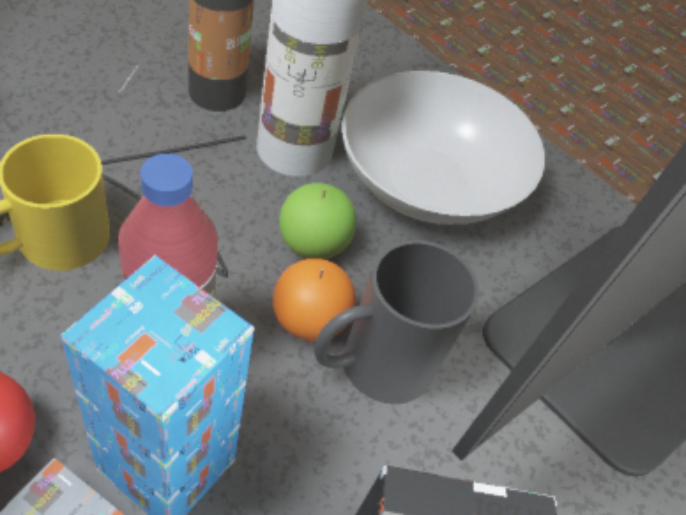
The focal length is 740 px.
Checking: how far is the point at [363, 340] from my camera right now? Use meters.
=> About 0.548 metres from the camera.
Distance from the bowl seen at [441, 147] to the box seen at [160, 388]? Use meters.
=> I get 0.487 metres.
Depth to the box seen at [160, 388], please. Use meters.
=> It's 0.356 metres away.
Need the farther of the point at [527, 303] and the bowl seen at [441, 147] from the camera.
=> The bowl seen at [441, 147].
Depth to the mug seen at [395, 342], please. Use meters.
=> Estimated at 0.519 metres.
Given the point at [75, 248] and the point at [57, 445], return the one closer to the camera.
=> The point at [57, 445] is nearer.
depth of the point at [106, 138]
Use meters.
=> 0.708 metres, roughly.
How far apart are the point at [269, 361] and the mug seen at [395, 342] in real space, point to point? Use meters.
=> The distance is about 0.120 metres.
